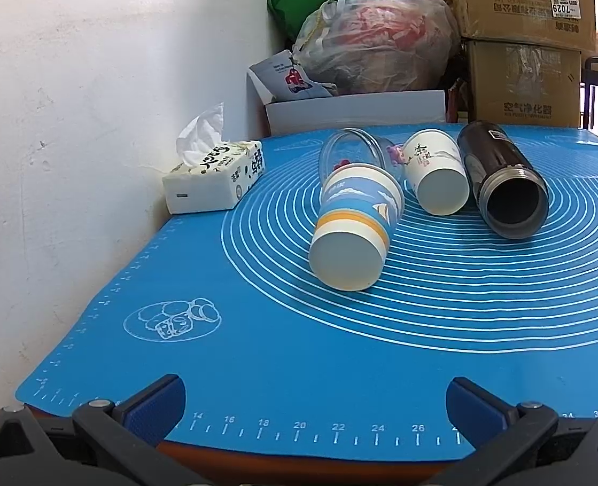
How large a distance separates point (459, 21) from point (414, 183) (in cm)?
57.0

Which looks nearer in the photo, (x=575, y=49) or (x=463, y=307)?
(x=463, y=307)

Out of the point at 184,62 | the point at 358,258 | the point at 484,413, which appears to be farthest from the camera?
the point at 184,62

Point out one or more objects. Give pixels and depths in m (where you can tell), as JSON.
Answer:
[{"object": "table", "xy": [297, 457], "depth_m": 0.165}, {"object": "black flask", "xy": [505, 182], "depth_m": 0.281}, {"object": "blue mat", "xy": [372, 358], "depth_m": 0.216}, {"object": "clear glass cup", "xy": [350, 150]}, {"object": "white paper cup", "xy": [437, 172], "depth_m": 0.339}, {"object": "sailboat paper cup", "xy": [354, 227], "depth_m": 0.255}]

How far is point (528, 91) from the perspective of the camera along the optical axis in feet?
2.219

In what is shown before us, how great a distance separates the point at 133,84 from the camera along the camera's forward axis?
41.9 centimetres

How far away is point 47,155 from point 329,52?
0.639 m

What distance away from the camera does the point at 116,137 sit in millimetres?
396

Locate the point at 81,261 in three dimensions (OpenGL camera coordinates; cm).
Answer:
(-20.8, -1.4, -34.2)

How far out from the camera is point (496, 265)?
0.906 ft

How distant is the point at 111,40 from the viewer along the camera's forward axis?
1.221 feet

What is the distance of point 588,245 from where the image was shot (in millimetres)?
277

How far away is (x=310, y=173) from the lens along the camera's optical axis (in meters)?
0.527

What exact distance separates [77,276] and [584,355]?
1.331ft

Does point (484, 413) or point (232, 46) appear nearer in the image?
point (484, 413)

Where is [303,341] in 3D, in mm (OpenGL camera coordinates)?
(3, -60, -240)

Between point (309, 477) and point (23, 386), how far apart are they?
0.225 m

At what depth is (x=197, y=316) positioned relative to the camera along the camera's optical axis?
0.921 feet
